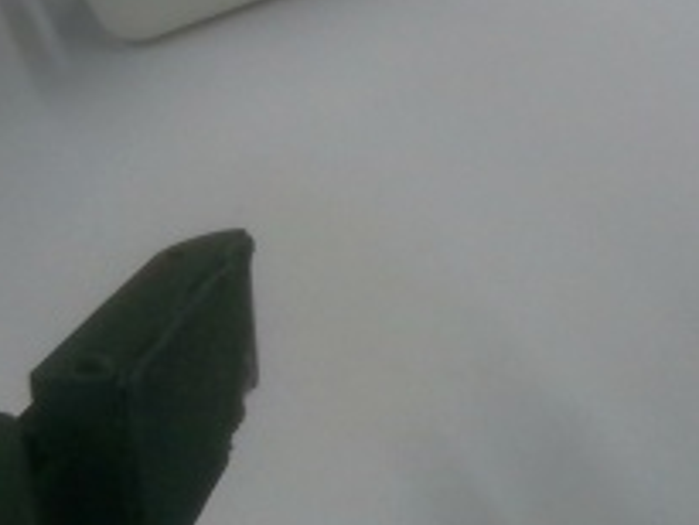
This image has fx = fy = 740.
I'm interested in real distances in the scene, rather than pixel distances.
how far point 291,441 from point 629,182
0.137 meters

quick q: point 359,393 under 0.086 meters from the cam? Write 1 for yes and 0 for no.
0

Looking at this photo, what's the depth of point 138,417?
0.070 meters

